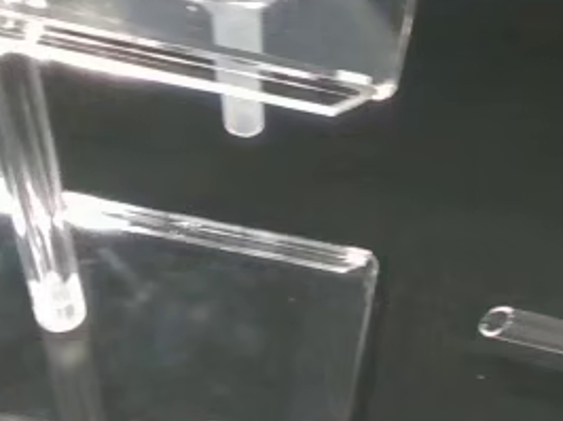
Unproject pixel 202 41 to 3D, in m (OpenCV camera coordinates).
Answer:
(-0.016, -0.034, 0.269)

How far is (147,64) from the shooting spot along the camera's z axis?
27.2cm

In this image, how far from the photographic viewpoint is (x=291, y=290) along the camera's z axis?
447mm

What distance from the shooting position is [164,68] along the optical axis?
27.2 cm

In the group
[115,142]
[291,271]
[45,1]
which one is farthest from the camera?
[115,142]

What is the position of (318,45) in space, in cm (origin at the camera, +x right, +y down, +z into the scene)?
(0.8, -3.4, 26.8)

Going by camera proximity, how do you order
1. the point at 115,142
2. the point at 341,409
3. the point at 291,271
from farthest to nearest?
the point at 115,142
the point at 291,271
the point at 341,409

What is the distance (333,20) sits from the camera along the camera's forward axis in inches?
10.66

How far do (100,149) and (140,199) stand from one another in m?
0.027

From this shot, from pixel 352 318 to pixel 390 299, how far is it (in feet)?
0.053

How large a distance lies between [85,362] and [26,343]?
0.067ft

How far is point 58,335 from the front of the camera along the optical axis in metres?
0.433

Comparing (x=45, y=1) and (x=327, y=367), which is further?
(x=327, y=367)

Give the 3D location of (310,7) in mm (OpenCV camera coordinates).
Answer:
(6, -42, 273)

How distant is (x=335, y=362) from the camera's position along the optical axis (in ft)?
1.414

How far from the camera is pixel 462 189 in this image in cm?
47.8

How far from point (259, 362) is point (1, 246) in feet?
0.322

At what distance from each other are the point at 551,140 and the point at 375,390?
13.1 centimetres

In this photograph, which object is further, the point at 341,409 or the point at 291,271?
the point at 291,271

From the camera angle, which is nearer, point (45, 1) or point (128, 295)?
point (45, 1)

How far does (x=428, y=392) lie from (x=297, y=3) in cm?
19.1

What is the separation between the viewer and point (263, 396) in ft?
1.387

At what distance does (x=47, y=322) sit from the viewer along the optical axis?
0.427 metres
